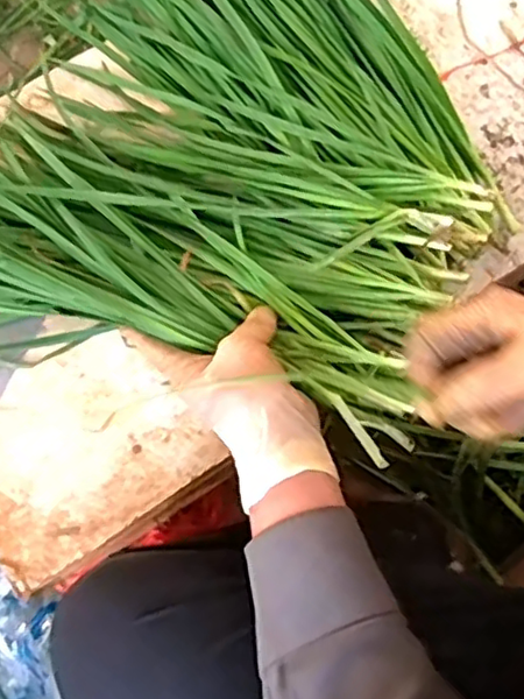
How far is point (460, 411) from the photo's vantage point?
38.1 centimetres

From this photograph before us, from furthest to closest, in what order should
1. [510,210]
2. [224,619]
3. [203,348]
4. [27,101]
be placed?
[27,101], [510,210], [203,348], [224,619]

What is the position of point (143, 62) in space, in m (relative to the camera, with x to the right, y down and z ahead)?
(-0.108, -0.265, 0.648)

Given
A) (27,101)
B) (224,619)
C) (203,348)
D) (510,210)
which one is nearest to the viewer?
(224,619)

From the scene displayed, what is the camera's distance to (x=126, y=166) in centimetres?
60.6

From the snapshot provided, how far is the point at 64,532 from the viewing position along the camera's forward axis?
0.555 metres

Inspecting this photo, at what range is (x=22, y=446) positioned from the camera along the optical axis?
57.3 cm

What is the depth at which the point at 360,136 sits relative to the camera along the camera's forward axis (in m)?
0.561

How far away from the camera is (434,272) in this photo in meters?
0.511

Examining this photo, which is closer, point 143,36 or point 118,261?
point 118,261

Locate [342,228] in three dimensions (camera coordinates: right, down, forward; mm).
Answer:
(62, -92, 533)

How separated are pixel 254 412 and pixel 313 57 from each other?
0.349 metres

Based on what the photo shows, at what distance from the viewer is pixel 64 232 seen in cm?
53.8

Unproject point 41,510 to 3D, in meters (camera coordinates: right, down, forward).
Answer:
(-0.171, 0.125, 0.560)

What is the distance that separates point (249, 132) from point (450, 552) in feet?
1.534

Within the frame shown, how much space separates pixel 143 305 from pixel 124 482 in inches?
5.69

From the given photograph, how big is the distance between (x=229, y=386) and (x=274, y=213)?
0.174 m

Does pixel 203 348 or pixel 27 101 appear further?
pixel 27 101

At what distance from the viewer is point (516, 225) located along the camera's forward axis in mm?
593

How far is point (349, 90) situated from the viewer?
1.969 ft

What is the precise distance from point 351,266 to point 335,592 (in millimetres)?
239

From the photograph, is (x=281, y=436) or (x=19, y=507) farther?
(x=19, y=507)

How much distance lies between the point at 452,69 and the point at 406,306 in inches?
10.88
